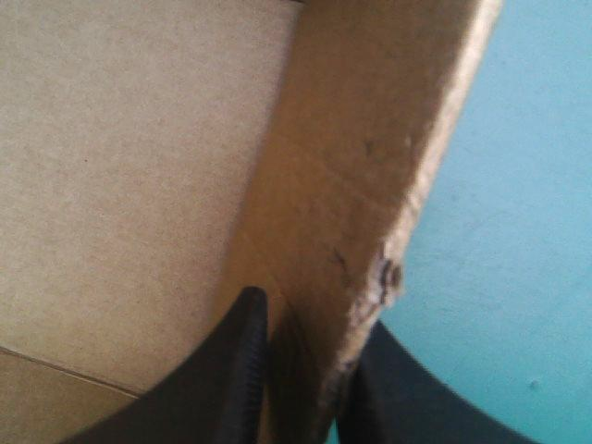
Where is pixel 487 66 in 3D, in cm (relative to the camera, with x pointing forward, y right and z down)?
(17.1, 7.1, -5.0)

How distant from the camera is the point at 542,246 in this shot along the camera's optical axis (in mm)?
181

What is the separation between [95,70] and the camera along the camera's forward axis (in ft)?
0.55

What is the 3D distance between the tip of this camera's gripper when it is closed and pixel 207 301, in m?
0.07

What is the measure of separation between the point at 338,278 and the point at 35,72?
0.14 m

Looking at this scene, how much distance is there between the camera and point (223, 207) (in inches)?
6.84

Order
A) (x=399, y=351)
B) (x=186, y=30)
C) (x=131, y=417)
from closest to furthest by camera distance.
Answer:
(x=131, y=417)
(x=399, y=351)
(x=186, y=30)

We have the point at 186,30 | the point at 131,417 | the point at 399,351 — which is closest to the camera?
the point at 131,417

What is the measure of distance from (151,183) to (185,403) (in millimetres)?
117

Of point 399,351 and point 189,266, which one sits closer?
point 399,351

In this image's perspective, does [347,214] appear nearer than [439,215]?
Yes

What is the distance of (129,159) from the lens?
0.17m

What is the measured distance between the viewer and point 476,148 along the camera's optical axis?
0.576 ft

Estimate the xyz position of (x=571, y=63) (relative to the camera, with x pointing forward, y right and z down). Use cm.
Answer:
(16.9, 10.1, -5.0)

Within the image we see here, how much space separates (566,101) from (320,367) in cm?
14.4

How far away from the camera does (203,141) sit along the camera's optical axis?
0.17 meters

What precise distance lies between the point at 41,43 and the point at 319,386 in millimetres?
154

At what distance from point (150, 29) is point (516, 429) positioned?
21.7cm

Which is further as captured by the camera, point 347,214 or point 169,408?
point 347,214

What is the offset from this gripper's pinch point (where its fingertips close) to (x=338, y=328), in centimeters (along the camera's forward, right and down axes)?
(-3.6, 0.7, -0.8)

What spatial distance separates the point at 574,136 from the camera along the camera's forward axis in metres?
0.17

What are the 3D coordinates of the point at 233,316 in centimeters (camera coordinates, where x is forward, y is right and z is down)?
(10.0, -1.3, 2.5)

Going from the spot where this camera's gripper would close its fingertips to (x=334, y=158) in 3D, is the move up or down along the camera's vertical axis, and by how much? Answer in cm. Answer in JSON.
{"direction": "up", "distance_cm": 4.2}

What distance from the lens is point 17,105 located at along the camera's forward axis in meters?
0.17

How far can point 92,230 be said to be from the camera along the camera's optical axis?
0.579 ft

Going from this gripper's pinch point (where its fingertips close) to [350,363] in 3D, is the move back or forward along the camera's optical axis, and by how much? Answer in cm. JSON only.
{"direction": "back", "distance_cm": 3.7}
